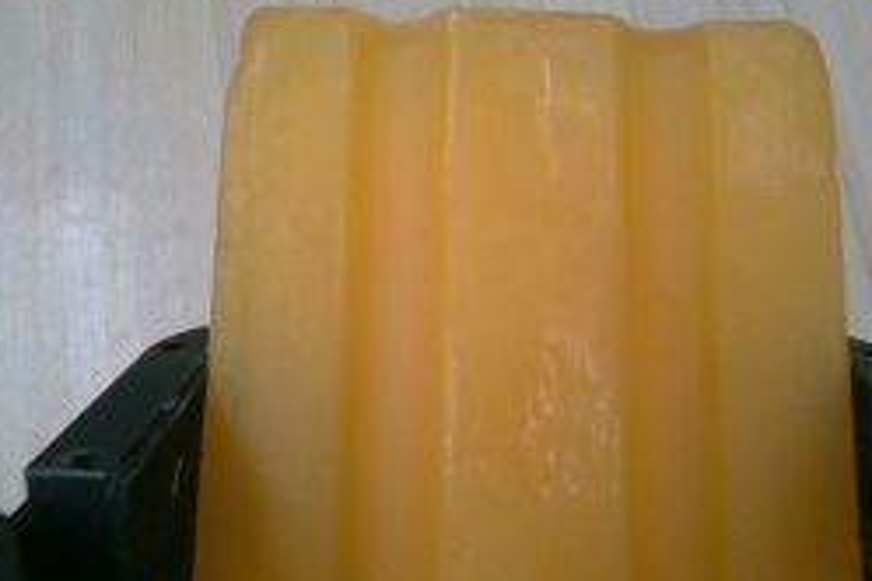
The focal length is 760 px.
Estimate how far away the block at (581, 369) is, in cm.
7.9
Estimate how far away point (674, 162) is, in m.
0.081
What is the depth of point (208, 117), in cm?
22.9
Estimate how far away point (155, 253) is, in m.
0.219
